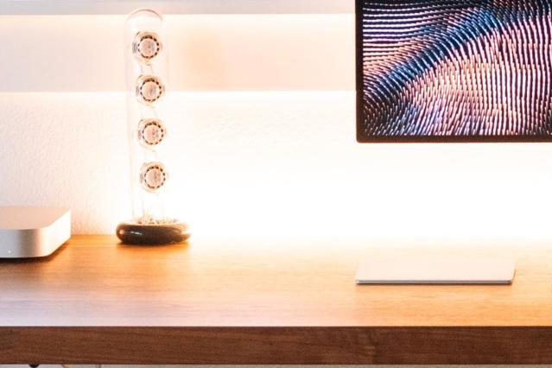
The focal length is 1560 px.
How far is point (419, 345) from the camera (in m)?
1.363
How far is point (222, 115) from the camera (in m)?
1.847
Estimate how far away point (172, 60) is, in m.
1.817
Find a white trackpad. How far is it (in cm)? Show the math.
Location: (434, 270)
Edges: (358, 270), (514, 270)
Span in the image = 514 - 358 = 156 px
Actual span ~ 15.6 cm
Distance = focal length * actual span / span in the image = 1560 * 15.6 / 156 = 156.0 cm
